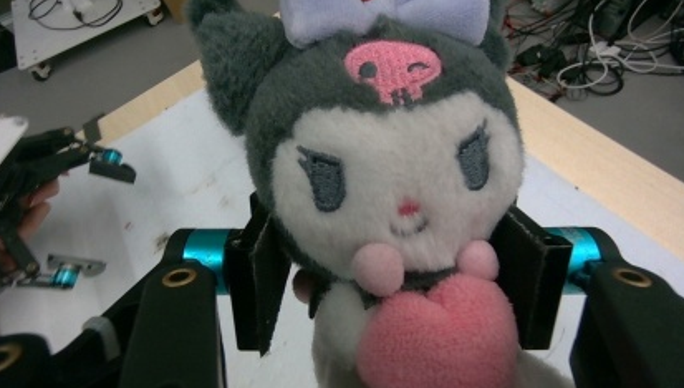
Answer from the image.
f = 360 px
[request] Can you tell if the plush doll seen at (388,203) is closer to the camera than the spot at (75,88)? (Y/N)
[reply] Y
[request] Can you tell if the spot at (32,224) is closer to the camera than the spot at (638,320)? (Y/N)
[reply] N
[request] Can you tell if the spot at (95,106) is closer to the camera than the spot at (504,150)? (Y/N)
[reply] N
